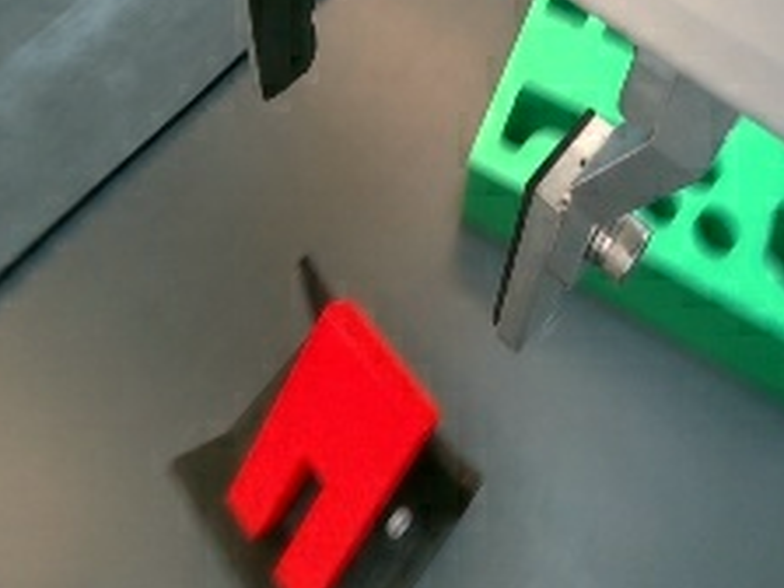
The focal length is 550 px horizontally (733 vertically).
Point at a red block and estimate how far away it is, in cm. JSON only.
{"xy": [351, 418], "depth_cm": 25.0}
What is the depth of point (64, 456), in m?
0.33
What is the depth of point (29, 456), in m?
0.33
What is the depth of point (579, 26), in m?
0.39
